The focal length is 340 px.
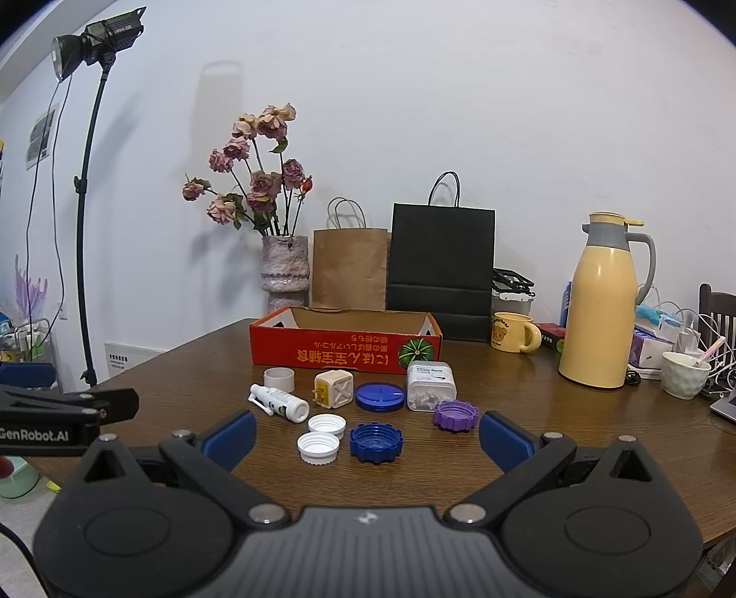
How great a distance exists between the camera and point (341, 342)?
0.56 metres

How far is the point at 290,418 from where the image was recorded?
0.39 metres

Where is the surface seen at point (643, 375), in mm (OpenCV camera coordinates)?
(574, 89, 542)

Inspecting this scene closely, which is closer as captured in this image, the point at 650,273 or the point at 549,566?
the point at 549,566

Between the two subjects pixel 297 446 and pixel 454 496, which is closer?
pixel 454 496

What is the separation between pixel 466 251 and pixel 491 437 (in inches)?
28.52

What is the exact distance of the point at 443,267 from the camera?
800mm

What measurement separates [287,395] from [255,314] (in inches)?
26.96

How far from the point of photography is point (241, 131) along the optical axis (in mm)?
680

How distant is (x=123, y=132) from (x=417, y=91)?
45.71 inches

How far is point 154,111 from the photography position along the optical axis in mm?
907

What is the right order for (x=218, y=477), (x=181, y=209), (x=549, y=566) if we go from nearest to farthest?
(x=549, y=566)
(x=218, y=477)
(x=181, y=209)

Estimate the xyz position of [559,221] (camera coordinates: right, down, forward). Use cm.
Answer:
(53.7, -31.5, 82.7)

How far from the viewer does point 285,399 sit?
0.39 meters

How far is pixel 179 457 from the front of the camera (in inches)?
2.82

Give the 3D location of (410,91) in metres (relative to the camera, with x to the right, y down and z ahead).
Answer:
(0.118, -0.692, 0.802)

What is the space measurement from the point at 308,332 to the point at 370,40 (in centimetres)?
93.3

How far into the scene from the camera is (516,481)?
6.6cm

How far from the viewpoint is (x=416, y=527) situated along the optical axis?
0.05 m

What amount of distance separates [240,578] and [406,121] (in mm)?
1017

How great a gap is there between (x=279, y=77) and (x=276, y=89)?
44 mm

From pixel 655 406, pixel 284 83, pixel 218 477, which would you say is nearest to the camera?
pixel 218 477

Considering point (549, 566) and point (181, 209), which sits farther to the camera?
point (181, 209)
